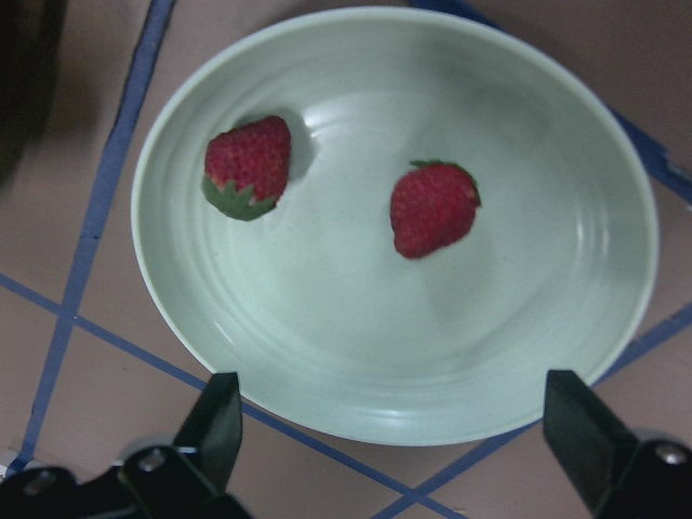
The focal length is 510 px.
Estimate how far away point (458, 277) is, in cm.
21.1
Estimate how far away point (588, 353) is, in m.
0.203
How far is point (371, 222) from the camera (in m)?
0.204
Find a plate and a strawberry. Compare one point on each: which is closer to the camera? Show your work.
Plate: pixel (361, 343), depth ≈ 24.2 cm
Strawberry: pixel (245, 161), depth ≈ 17.0 cm
Compare the depths: 17.0 < 24.2
Answer: strawberry
